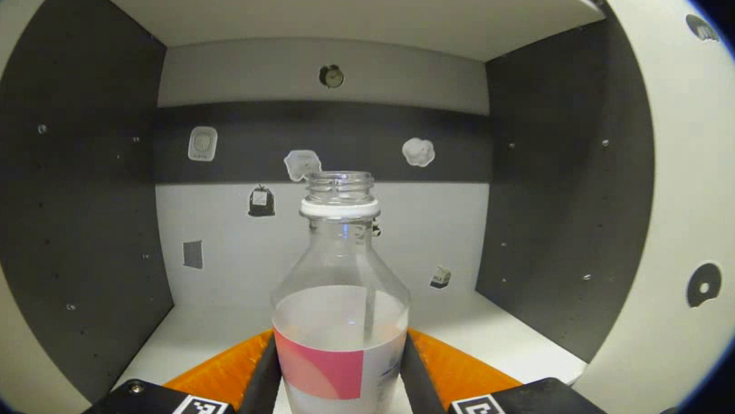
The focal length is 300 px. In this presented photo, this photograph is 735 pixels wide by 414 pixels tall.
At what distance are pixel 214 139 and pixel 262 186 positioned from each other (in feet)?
0.302

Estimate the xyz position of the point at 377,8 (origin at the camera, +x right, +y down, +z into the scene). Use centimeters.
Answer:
(1.8, -24.4, 24.5)

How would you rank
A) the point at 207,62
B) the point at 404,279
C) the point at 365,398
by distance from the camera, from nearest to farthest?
1. the point at 365,398
2. the point at 207,62
3. the point at 404,279

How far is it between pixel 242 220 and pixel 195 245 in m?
0.079

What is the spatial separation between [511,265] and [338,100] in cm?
33.4

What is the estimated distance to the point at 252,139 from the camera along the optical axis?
1.046 ft

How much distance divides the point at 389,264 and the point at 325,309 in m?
0.296

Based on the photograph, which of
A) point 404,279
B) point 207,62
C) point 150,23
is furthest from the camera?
point 404,279

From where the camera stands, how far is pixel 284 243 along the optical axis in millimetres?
349

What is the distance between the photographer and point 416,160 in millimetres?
367

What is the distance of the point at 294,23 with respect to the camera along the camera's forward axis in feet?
0.893

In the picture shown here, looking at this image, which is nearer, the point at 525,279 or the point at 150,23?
the point at 150,23

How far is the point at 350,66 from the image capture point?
12.98 inches

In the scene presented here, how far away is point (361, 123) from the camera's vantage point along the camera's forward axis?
344 mm

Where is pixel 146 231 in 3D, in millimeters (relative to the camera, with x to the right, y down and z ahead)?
(-265, 34, 274)

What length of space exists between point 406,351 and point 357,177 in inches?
3.67

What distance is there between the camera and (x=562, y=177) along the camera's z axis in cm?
27.1

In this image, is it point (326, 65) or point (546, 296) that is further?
point (326, 65)

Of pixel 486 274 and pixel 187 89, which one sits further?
pixel 486 274

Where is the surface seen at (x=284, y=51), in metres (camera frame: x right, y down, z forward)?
(-0.100, -0.226, 0.308)

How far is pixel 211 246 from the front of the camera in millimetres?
329

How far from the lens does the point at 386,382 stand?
0.105 m

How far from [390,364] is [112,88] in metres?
0.336
